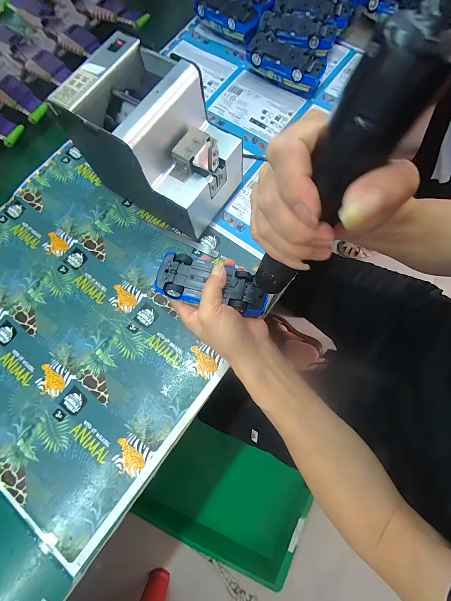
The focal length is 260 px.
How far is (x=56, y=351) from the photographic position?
354 mm

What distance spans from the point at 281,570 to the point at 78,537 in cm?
88.5

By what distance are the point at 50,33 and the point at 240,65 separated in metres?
0.394

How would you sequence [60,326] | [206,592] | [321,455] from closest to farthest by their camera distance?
[321,455] < [60,326] < [206,592]

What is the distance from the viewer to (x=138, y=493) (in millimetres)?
302

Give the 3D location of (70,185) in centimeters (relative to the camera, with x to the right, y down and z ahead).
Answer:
(-25.7, -19.0, 42.9)

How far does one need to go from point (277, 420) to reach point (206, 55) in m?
0.634

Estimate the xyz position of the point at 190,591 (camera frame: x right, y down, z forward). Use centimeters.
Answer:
(-12.3, 100.4, 89.6)

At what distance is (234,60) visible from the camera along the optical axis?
48.3cm

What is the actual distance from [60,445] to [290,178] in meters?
0.387

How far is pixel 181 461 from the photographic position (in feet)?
3.012

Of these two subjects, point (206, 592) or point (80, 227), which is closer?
point (80, 227)

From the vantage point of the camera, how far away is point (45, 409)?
0.334 m

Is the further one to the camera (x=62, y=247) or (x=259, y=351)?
(x=62, y=247)

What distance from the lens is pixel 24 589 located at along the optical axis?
0.286 meters

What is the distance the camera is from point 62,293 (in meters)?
0.377

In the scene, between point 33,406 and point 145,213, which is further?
point 145,213

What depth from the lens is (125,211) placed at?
40.7cm

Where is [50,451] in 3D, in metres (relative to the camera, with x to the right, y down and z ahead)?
(-0.216, 0.185, 0.319)

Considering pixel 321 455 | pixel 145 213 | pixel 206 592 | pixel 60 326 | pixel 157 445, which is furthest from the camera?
pixel 206 592

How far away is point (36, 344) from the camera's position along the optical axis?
1.176ft

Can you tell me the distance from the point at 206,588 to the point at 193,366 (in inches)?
43.75

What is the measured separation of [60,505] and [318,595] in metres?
1.153
